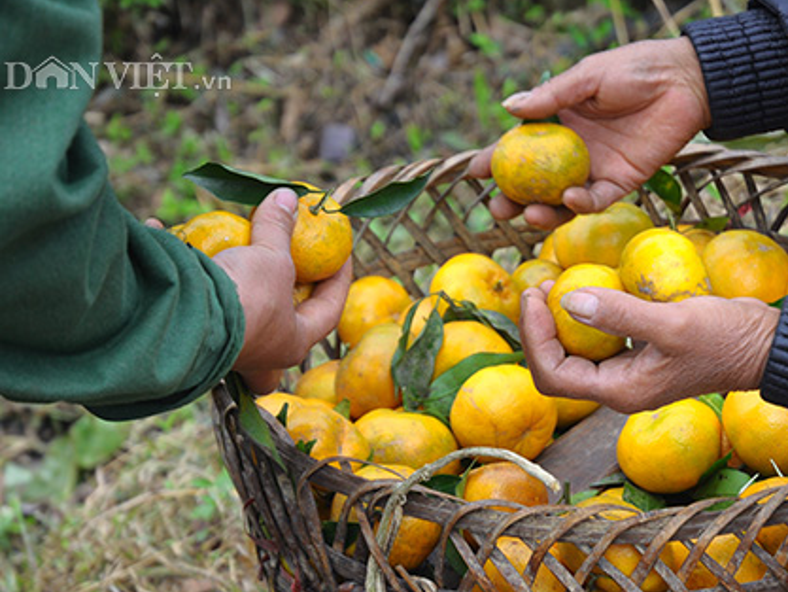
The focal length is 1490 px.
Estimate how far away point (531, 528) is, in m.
0.770
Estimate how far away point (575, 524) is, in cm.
75.9
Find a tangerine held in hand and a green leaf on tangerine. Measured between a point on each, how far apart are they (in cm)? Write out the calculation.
Tangerine held in hand: at (539, 163), depth ≈ 96.7 cm
Green leaf on tangerine: at (240, 184), depth ≈ 85.5 cm
Offset across the image ≈ 17.2 cm
Depth offset = 96.7 − 85.5 = 11.2 cm
Total distance = √(offset across the image² + depth offset²) = √(17.2² + 11.2²) = 20.5 cm
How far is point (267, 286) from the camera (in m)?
0.787
